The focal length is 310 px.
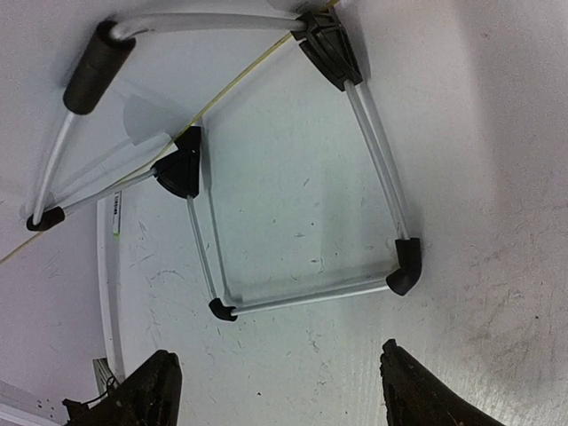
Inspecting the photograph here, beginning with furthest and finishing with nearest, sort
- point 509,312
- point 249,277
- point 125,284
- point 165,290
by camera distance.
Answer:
point 125,284, point 165,290, point 249,277, point 509,312

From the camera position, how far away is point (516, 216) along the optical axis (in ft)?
0.306

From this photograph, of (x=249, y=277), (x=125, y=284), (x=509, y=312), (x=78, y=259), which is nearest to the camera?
(x=509, y=312)

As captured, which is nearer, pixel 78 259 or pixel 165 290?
pixel 165 290

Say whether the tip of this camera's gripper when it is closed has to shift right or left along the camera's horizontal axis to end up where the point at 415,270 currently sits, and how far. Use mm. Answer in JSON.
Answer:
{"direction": "right", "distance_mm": 57}

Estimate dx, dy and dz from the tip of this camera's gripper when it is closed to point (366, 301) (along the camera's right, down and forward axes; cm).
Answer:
(4.2, -0.8, 4.9)

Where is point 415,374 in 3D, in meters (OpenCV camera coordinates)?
(0.039, 0.046, 0.072)

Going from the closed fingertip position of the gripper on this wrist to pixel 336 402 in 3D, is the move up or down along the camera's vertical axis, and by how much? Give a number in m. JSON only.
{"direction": "down", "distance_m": 0.058}

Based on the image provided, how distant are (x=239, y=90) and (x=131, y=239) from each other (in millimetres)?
292

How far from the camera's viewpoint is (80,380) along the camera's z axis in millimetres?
567

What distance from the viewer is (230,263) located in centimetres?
22.6

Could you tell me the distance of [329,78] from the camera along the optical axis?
0.446 ft

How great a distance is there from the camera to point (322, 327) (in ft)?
0.532

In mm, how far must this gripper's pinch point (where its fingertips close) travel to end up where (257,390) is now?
135

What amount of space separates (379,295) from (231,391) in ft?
0.547

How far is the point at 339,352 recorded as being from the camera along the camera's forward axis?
15.2 centimetres

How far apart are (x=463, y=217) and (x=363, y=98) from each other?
7.8 centimetres

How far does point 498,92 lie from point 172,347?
358 millimetres

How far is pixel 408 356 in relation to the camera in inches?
3.22

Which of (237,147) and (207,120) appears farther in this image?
(207,120)

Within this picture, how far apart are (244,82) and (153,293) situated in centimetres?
26.8

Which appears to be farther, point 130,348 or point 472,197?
point 130,348

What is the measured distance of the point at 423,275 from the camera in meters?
0.122

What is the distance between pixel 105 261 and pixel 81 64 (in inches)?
23.56

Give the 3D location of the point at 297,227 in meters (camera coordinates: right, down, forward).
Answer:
(0.012, 0.008, 0.178)

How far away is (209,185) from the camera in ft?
0.818

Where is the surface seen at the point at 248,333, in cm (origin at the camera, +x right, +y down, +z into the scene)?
(-2.1, 8.7, 20.9)
